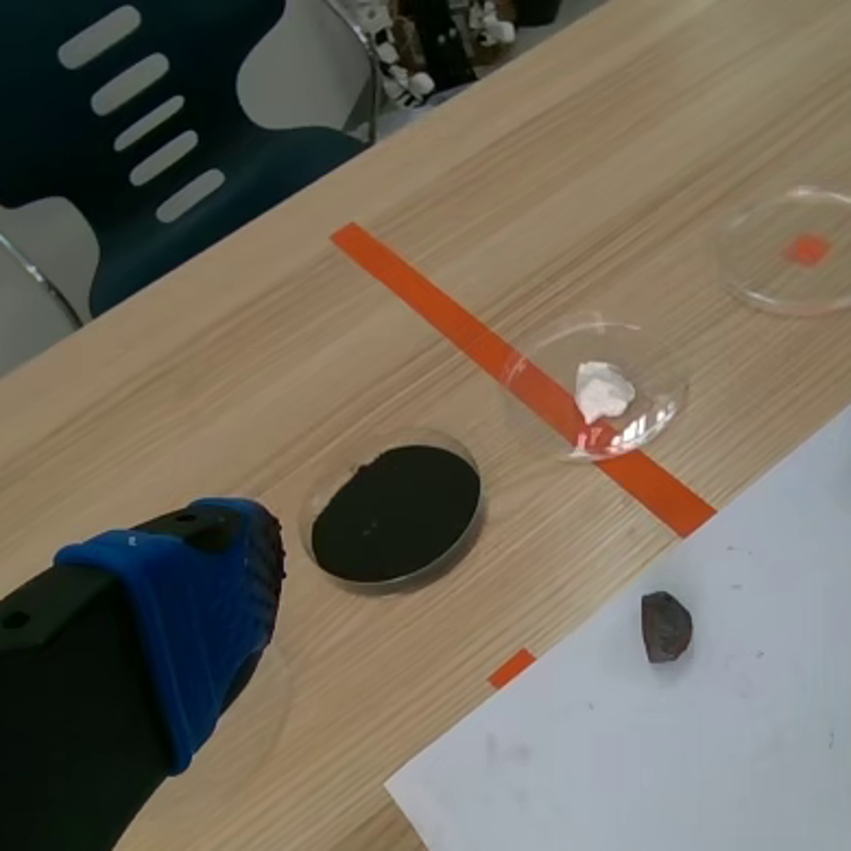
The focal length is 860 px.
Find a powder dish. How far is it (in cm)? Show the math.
Position in the image: (393, 513)
Opposite edges: (302, 533), (481, 494)
Size in pixels = √((481 - 302)² + (533 - 494)²) = 183 px
True size ≈ 9.1 cm
Depth = focal length · true size / size in pixels = 860 · 9.1 / 183 = 42.8 cm
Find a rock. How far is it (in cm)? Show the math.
Position in the image: (666, 625)
Opposite edges: (667, 594), (667, 662)
Size in pixels = 662 - 594 = 68 px
True size ≈ 2.6 cm
Depth = focal length · true size / size in pixels = 860 · 2.6 / 68 = 32.9 cm
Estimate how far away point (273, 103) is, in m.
1.830
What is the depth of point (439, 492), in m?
0.410
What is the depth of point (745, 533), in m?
0.367
